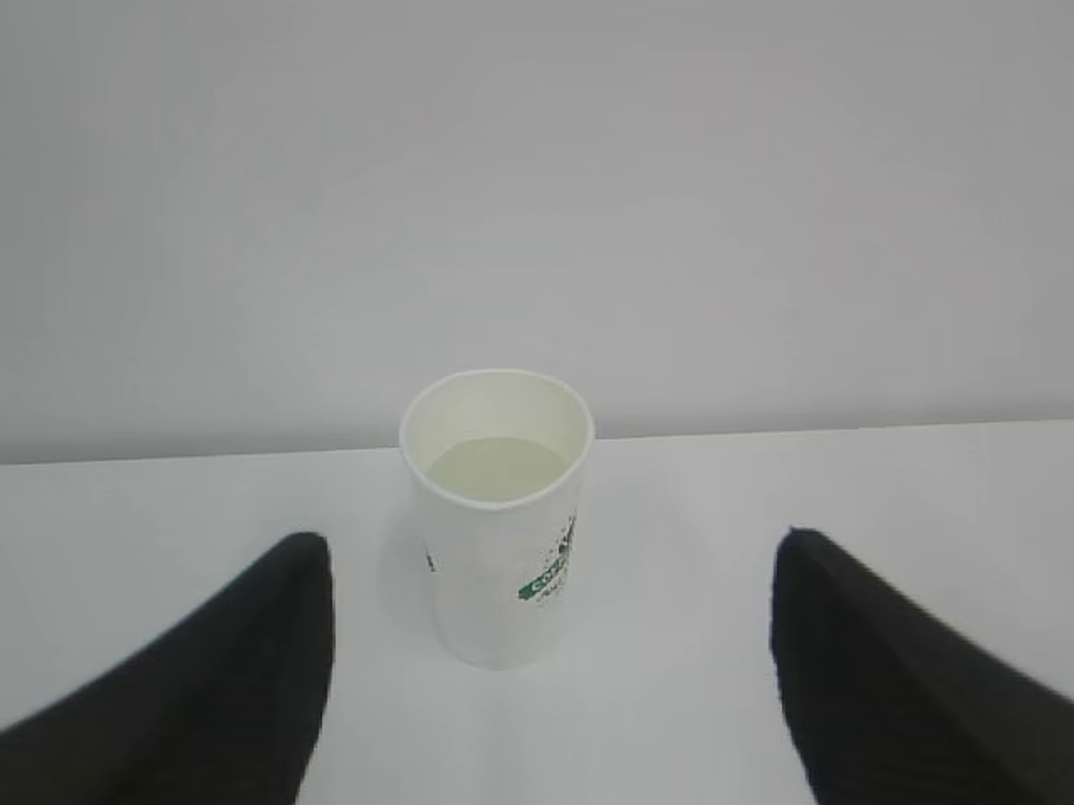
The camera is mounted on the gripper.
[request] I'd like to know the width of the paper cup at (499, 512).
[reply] approx. 0.068 m
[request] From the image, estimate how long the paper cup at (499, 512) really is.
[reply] approx. 0.132 m
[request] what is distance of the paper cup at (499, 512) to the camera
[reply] approx. 0.299 m
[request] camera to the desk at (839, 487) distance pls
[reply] approx. 0.485 m
